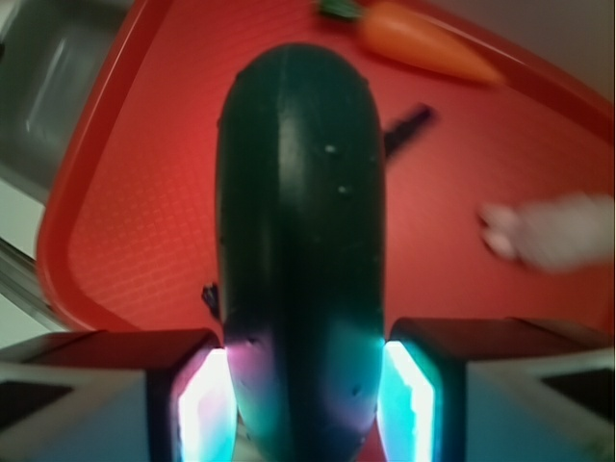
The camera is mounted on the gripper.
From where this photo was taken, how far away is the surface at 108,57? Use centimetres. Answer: 21.6 centimetres.
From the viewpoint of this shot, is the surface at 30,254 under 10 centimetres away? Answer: No.
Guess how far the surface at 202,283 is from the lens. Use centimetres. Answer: 23.0 centimetres.
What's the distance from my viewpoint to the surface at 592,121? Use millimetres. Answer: 197 millimetres.
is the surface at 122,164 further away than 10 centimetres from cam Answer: Yes.
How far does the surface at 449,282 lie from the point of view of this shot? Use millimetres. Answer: 214 millimetres.
